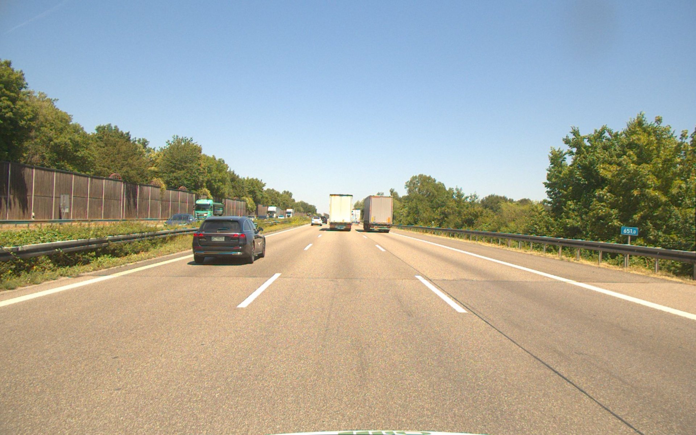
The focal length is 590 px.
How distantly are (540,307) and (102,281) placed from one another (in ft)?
31.3

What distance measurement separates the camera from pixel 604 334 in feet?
26.1

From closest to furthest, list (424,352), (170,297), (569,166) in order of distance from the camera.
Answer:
1. (424,352)
2. (170,297)
3. (569,166)

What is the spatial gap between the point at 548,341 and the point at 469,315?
1900 mm

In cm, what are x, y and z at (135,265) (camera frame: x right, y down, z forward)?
(-648, 146, 1740)

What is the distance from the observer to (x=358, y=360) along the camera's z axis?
628cm

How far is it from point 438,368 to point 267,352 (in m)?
1.96

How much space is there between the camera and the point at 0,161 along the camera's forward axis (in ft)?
157

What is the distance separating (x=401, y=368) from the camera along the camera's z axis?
19.8 ft

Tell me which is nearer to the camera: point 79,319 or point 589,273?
point 79,319

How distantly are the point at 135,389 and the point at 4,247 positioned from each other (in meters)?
9.03

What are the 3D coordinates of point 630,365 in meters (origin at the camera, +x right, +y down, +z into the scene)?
(2.99, 1.56, 6.32)

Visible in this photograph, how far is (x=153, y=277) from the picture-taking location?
14366 mm

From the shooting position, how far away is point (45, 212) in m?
56.4

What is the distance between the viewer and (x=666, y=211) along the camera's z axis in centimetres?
2485

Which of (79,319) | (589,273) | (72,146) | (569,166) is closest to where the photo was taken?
(79,319)

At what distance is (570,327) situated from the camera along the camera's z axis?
8.37 metres

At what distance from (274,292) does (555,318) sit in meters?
5.34

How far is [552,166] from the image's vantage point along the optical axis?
1451 inches

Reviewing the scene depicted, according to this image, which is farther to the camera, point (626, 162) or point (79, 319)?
point (626, 162)

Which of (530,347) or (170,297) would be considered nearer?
(530,347)

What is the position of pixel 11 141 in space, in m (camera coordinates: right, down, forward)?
(-29.29, -5.91, 50.02)

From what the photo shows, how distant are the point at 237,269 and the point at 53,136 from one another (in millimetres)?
54471
